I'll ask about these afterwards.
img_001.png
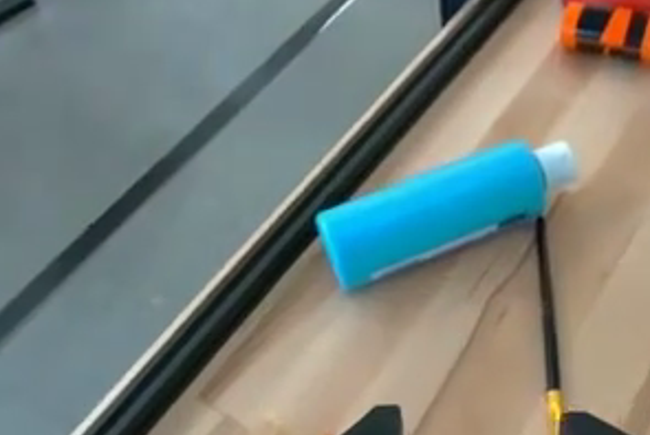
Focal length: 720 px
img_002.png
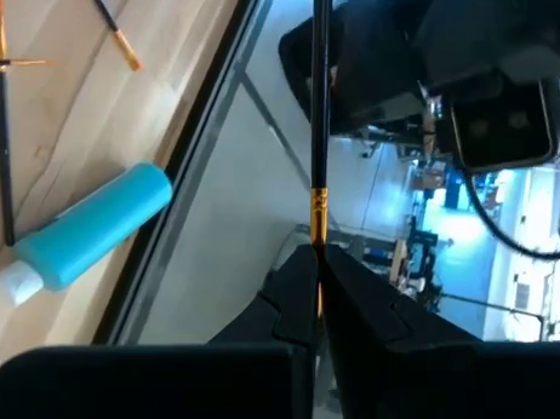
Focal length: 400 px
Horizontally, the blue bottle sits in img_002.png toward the left.
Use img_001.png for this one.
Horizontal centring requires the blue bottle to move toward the left.
